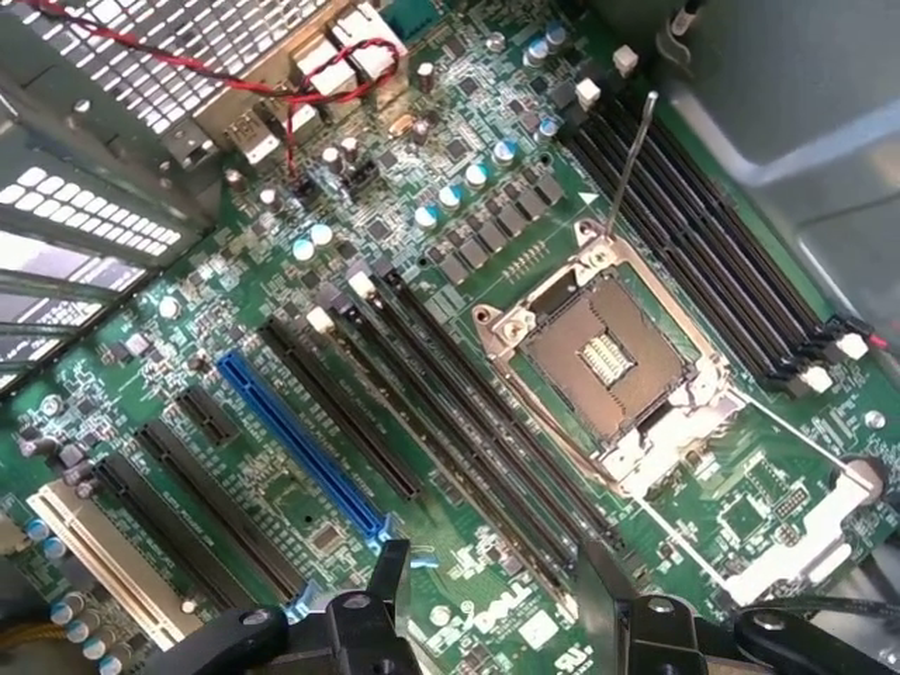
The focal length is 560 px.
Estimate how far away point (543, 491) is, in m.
0.225
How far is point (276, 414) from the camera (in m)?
0.211
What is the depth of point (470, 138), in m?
0.226
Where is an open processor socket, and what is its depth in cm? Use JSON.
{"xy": [613, 357], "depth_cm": 23.0}
